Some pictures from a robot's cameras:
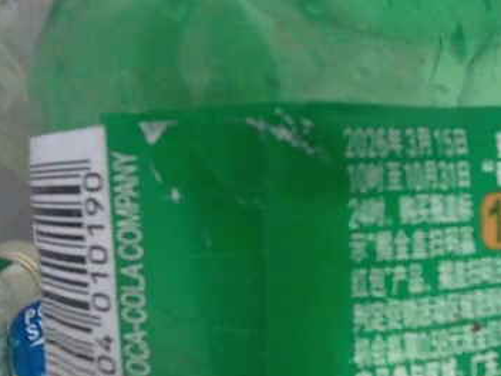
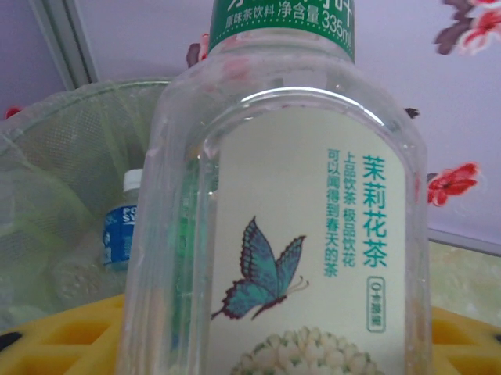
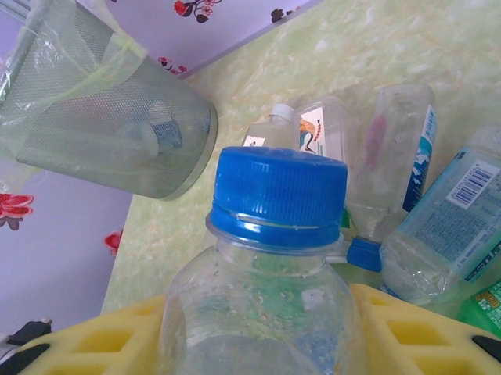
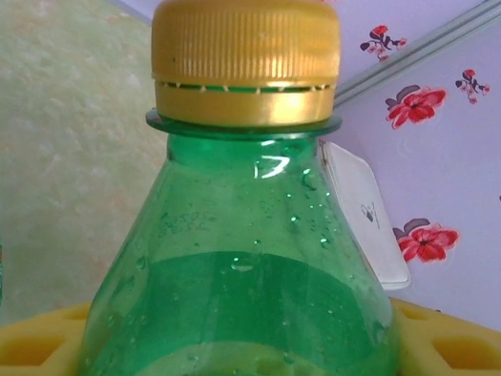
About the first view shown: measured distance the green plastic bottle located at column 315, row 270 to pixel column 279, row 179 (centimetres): 0.8
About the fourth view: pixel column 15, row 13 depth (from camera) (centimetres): 36.2
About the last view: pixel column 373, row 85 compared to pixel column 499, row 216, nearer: pixel column 499, row 216
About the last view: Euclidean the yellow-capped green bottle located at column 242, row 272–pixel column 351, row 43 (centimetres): 75.4
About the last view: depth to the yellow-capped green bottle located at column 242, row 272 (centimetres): 5.9
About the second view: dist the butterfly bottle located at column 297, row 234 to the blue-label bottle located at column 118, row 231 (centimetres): 24.0
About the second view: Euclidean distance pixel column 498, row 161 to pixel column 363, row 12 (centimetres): 32.0
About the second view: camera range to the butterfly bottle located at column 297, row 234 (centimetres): 5.0
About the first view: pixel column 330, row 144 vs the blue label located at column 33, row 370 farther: blue label located at column 33, row 370
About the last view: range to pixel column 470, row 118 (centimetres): 70.9
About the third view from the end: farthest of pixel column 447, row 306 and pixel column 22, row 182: pixel column 447, row 306
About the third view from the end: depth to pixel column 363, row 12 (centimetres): 33.4
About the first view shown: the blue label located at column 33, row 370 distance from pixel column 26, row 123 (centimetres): 12.6
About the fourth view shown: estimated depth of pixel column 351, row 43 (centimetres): 72.4
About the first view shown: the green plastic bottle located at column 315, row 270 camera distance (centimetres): 4.8
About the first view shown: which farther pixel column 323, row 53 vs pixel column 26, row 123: pixel column 26, row 123
